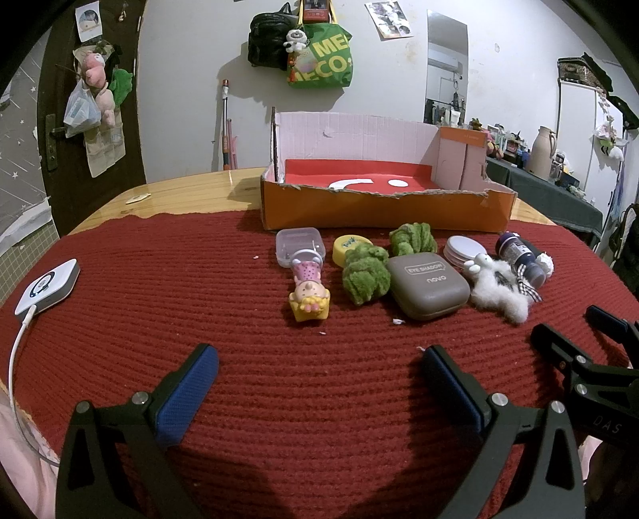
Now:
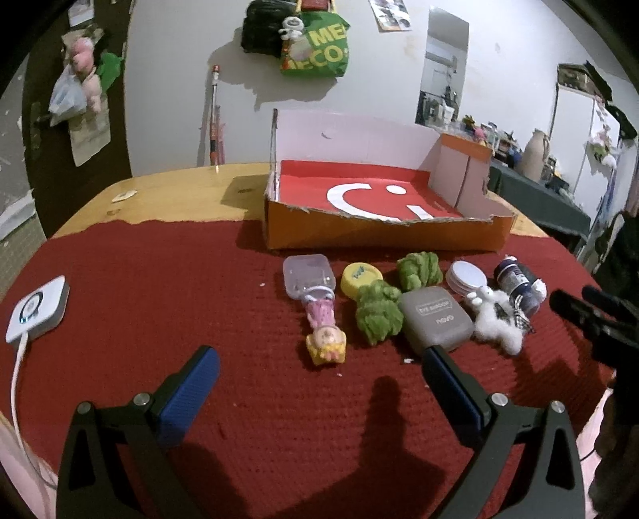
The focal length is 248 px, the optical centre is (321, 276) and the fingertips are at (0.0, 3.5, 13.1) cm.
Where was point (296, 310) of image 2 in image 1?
[286, 277]
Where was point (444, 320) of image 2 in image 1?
[435, 280]
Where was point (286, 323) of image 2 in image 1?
[275, 287]
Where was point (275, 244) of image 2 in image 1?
[272, 224]
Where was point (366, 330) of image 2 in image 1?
[351, 288]
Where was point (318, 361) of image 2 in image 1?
[299, 316]
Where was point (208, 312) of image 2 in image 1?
[203, 281]
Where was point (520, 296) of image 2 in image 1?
[524, 265]
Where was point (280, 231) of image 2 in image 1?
[275, 210]
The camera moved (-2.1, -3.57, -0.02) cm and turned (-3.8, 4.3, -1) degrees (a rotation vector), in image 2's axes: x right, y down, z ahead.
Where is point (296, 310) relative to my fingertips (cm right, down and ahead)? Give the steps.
Match in image 1: (286, 277)
Lens distortion: small
Without the rotation = (286, 277) rotated by (3.8, -4.3, 1) degrees = (267, 260)
Parallax in y = 260 − 310 = -50 px
Pixels from centre = 260 − 276 = -16 px
Depth = (focal length × move down − pixels from centre × move ahead) / parallax = (248 × (-3.57) − (-16) × (-0.02)) / (-50) = (-885.36 − 0.32) / (-50) = -885.68 / (-50) = 17.7 cm
Right of the camera = (x − centre x) × depth / focal length = (296 − 321) × 17.7 / 248 = -1.8 cm
Down from the camera = (y − centre y) × depth / focal length = (310 − 276) × 17.7 / 248 = 2.4 cm
From the fingertips = (right, down, depth) − fingertips = (-1.8, 2.4, 17.7) − (0.0, 3.5, 13.1) = (-1.8, -1.1, 4.6) cm
Is that point where the fingertips would close? no
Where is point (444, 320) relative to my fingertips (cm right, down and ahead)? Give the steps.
Match in image 1: (435, 280)
Lens distortion: too large to triangulate
Depth by eye ≈ 14.9 cm
Right of the camera ≈ 8.2 cm
Down from the camera ≈ 2.9 cm
From the fingertips = (right, down, depth) − fingertips = (8.2, 2.9, 14.9) − (0.0, 3.5, 13.1) = (8.2, -0.6, 1.8) cm
Is that point where the fingertips would close? no
